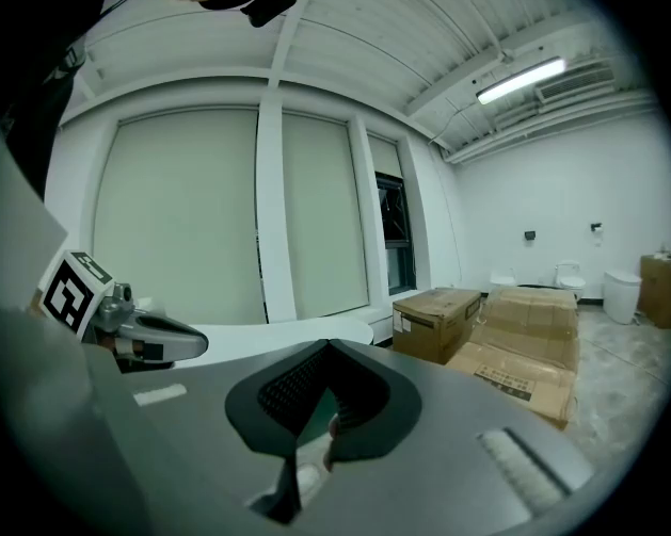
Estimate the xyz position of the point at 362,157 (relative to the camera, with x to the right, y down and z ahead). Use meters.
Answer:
(0.268, -1.104, 1.402)

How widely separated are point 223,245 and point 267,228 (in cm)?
37.1

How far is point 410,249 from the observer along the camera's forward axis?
6.453 ft

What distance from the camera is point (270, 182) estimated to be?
1.043 meters

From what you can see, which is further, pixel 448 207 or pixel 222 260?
pixel 448 207

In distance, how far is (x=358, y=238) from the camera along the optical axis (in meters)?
1.536

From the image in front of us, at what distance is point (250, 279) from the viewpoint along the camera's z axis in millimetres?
1134

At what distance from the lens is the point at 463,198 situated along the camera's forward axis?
2.220m

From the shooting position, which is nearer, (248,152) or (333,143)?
(248,152)

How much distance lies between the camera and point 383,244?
1.442 meters

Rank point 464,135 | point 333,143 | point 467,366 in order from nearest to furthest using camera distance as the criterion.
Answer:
1. point 467,366
2. point 333,143
3. point 464,135

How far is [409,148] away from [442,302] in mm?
1923

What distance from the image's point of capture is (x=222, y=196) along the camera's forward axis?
1.020m

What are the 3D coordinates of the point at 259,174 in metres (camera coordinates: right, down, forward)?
(-0.552, -0.681, 1.007)

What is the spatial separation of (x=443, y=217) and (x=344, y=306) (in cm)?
180.6

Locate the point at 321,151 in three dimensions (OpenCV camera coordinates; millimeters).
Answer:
(-134, -1131, 1359)

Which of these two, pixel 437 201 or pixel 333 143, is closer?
pixel 333 143

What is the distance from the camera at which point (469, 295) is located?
110.2cm

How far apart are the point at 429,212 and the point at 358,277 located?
124.8cm

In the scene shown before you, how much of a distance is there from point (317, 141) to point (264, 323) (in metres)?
1.742

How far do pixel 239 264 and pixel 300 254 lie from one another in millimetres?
478

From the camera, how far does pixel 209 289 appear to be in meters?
1.000

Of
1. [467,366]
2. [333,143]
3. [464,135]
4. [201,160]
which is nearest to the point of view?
[467,366]
